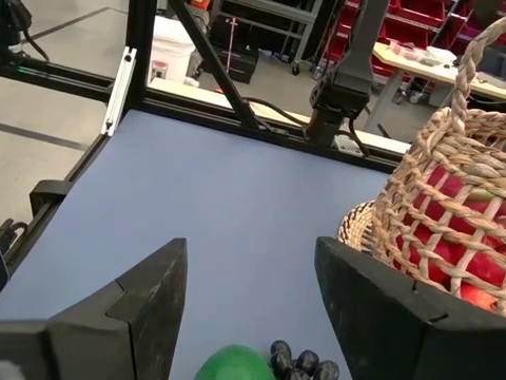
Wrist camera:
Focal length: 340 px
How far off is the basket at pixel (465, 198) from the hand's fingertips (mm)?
234 mm away.
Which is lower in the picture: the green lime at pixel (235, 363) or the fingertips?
In the picture, the green lime at pixel (235, 363) appears lower than the fingertips.
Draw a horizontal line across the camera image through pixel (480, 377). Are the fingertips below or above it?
The fingertips appear above pixel (480, 377) in the camera image.
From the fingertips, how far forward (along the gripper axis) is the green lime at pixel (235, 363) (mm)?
Estimated 83 mm.
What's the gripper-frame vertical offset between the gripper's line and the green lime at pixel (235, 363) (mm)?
Target offset 139 mm down.
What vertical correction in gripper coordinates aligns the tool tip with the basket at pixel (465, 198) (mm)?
Go 40 mm down.
